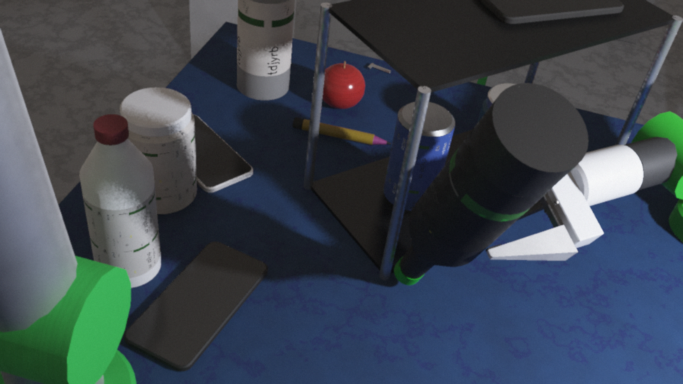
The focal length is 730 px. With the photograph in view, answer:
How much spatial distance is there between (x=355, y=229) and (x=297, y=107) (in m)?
0.256

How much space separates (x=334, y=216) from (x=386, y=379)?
23.0 centimetres

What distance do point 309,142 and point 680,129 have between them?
40.0 centimetres

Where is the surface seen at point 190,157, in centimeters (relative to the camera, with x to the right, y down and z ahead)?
(-16.8, -3.9, 81.3)

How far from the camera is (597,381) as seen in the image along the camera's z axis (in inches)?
28.81

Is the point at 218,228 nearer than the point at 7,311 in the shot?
No

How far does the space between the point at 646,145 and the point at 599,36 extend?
12.6 centimetres

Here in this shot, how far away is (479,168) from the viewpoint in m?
0.546

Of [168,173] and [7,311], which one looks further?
[168,173]

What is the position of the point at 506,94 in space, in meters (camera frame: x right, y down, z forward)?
(0.121, -0.072, 0.535)

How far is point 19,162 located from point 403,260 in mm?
436

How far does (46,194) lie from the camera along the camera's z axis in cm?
44.9

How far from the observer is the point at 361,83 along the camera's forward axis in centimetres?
101.3

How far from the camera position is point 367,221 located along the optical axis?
33.99 inches

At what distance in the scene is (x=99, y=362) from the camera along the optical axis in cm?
55.3

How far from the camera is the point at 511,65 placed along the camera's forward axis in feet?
2.279

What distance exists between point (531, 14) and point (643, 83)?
200 millimetres

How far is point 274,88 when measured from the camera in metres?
1.028

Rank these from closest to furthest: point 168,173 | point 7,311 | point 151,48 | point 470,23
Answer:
point 7,311, point 470,23, point 168,173, point 151,48

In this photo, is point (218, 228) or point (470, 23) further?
point (218, 228)

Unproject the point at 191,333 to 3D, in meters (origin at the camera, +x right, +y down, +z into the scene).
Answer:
(-0.147, 0.139, 0.713)

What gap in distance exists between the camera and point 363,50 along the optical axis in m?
2.935

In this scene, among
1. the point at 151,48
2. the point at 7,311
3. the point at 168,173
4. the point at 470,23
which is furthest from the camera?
the point at 151,48
